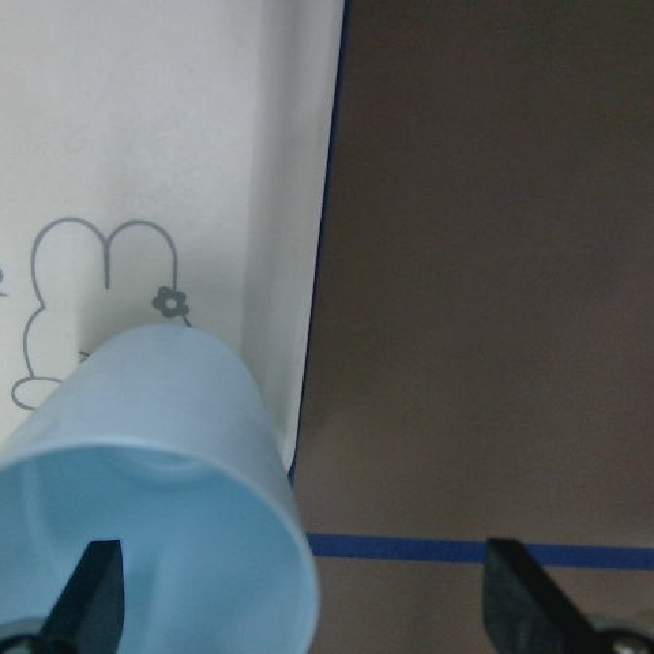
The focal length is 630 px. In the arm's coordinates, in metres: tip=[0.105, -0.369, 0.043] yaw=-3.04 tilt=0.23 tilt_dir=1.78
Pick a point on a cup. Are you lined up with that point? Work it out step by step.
Cup: pixel (207, 518)
Where the gripper would land: (294, 449)
Offset right in the picture ≈ -0.028 m
Offset up in the picture ≈ -0.004 m
Picture right, in the arm's axes = (cos(yaw), sin(yaw)) = (cos(-3.04), sin(-3.04)) = (-0.995, -0.101)
Picture up, in the arm's axes = (-sin(yaw), cos(yaw)) = (0.101, -0.995)
Move = offset right × picture right + offset up × picture up = -0.028 × (-0.995, -0.101) + (-0.004) × (0.101, -0.995) = (0.027, 0.007) m
Target = tip + move = (0.105, -0.369) + (0.027, 0.007) = (0.132, -0.362) m
Distance to move = √(0.027² + 0.007²) = 0.028 m
Lined up (within 0.02 m)? 0.028 ≥ 0.02, so no
